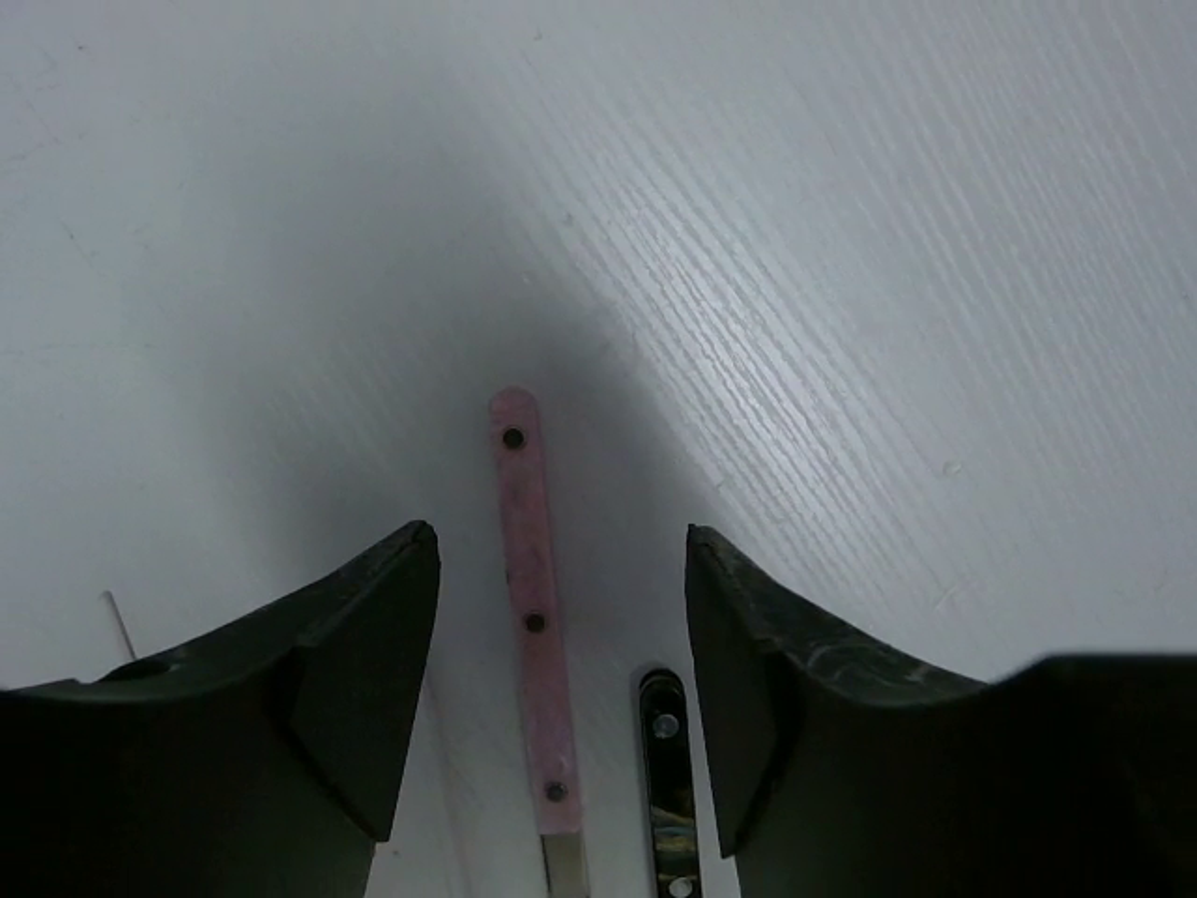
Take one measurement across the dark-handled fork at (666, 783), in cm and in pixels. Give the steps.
Real size: about 1.2 cm
Opposite edges: (646, 785), (692, 781)
Apparent size = sqrt((692 - 646)^2 + (785 - 781)^2) = 46 px
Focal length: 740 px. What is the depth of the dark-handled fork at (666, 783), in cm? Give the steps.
Distance = focal length * real size / apparent size = 740 * 1.2 / 46 = 19.3 cm
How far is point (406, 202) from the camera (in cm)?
17.4
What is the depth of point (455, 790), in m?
0.199
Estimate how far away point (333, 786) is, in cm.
8.8
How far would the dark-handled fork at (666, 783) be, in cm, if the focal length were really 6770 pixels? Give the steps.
Distance = focal length * real size / apparent size = 6770 * 1.2 / 46 = 176.6 cm
